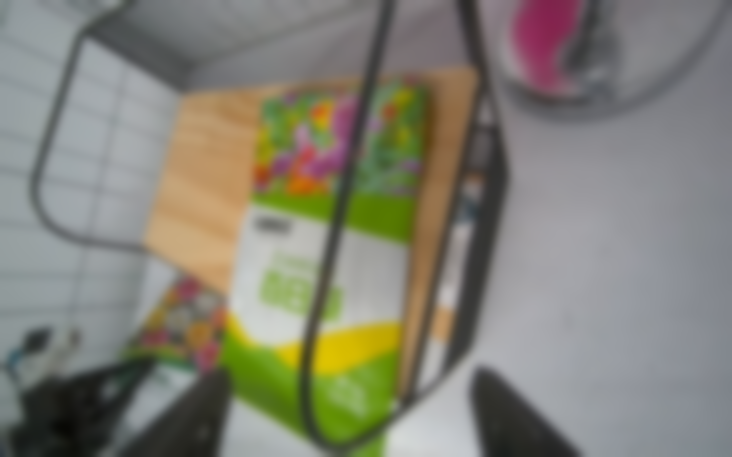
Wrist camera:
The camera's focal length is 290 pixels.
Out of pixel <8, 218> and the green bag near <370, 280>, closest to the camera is the green bag near <370, 280>.
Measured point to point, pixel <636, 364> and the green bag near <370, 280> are 220 millimeters apart.
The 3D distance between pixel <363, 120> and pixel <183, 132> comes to 266 millimeters.
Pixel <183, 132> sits 268 millimeters from the camera.
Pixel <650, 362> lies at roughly 220 millimeters from the camera.
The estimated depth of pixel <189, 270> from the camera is 229 millimeters.
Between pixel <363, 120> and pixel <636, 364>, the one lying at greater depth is pixel <636, 364>.
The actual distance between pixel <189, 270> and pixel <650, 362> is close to 350 millimeters.
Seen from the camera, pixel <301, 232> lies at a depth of 164 millimeters.
